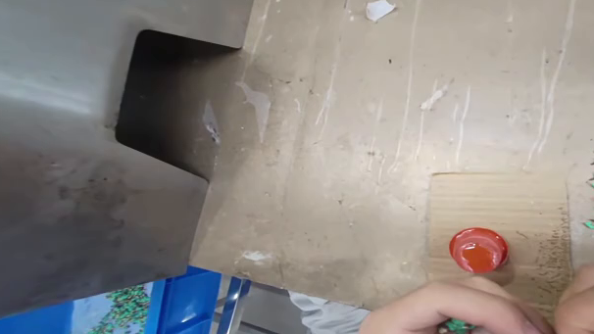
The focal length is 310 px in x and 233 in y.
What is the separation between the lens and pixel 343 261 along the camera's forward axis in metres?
0.235

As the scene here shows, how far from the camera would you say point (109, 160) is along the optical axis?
0.262 m

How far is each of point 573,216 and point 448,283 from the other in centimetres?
11.9

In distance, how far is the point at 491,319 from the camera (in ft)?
0.285

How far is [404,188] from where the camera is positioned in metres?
0.215

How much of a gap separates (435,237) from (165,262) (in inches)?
9.65

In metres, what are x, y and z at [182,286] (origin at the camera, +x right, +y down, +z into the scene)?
(-0.179, 0.261, 0.558)

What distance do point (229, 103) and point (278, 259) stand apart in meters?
0.191

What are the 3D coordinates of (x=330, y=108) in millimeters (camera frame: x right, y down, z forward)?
(29, -62, 261)

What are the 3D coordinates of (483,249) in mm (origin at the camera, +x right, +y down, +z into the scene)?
(102, 61, 146)

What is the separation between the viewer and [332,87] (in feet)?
0.862

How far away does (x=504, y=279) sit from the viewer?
6.08 inches

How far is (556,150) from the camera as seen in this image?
0.160 m

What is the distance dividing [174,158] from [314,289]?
0.218 meters

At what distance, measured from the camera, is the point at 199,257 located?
0.323m

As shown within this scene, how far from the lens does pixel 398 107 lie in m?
0.228
